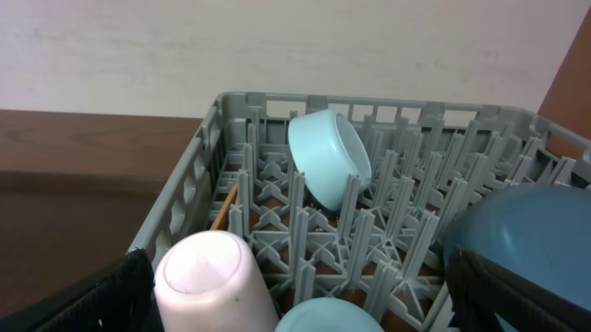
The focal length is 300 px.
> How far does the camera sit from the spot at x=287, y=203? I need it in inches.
14.4
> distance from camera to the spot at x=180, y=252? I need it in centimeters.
17.7
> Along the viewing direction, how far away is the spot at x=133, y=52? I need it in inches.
21.4
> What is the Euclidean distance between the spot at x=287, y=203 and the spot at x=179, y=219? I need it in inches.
5.6
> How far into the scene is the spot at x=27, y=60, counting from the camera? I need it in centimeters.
54.4
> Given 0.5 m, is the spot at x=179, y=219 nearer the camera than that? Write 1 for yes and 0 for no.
1
